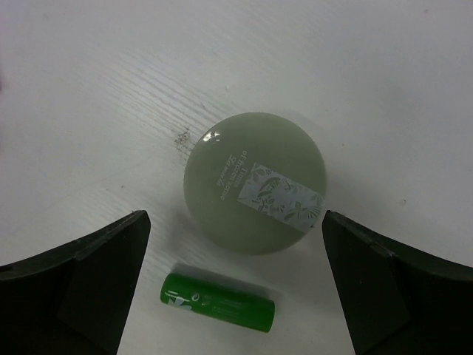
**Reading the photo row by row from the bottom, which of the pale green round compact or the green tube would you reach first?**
The green tube

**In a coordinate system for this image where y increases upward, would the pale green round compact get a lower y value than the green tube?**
No

